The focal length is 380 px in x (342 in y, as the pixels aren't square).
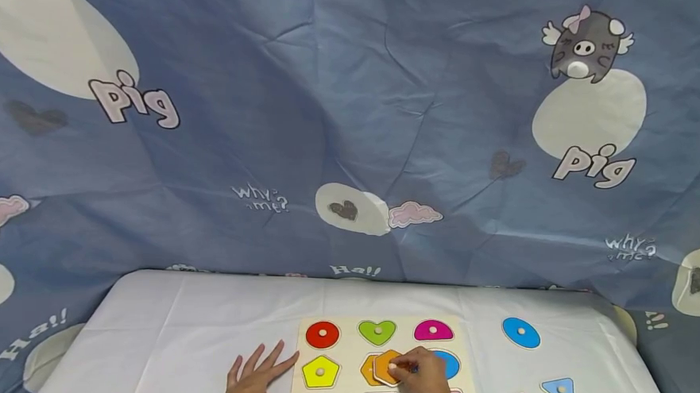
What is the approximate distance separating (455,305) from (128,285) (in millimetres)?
624

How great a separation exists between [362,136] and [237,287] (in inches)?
17.87

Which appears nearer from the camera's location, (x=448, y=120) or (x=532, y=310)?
(x=448, y=120)

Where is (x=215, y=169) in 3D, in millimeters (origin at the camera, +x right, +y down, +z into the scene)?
(-189, -41, 581)

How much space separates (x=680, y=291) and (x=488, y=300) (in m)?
0.330

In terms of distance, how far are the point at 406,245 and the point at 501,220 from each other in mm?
168

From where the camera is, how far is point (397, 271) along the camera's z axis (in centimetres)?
72.4

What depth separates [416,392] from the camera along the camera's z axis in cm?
53.0

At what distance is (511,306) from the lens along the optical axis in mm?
727

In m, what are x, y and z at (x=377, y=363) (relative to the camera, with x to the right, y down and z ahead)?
(0.046, 0.311, 0.611)

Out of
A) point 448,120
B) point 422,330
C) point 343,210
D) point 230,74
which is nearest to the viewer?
point 230,74

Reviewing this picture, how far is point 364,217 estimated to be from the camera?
587 mm

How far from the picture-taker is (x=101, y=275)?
2.354ft

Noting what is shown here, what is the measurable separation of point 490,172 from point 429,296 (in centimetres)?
34.8

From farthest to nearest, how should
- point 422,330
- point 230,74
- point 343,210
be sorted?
point 422,330
point 343,210
point 230,74

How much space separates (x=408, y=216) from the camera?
59.9 cm

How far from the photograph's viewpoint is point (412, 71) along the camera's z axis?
1.460 ft

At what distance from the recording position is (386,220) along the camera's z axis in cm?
57.3

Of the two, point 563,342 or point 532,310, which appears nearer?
point 563,342

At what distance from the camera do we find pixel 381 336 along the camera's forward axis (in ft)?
2.150

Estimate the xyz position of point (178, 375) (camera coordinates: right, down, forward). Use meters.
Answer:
(-0.263, 0.309, 0.602)

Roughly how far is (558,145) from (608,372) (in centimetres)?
47.8
